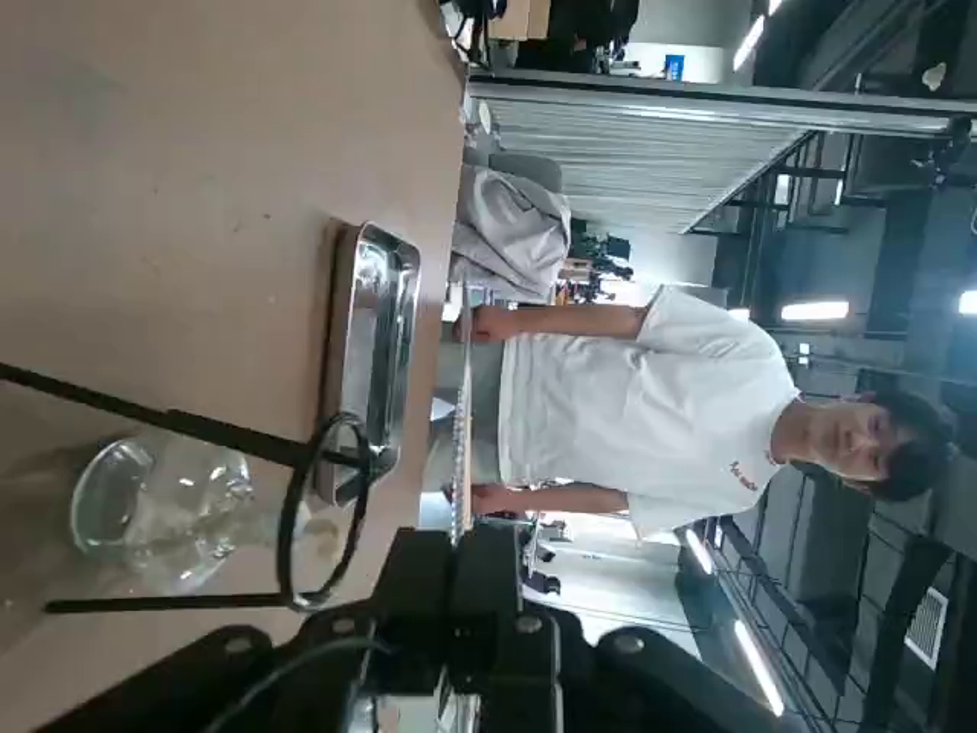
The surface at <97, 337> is 0.000 metres above the table.
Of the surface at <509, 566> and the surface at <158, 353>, the surface at <509, 566> is higher.
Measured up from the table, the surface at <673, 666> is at 0.237 metres.
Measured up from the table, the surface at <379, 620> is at 0.187 metres.
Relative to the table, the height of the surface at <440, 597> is 0.196 metres.
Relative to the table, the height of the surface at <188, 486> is 0.046 metres.
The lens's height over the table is 0.217 metres.
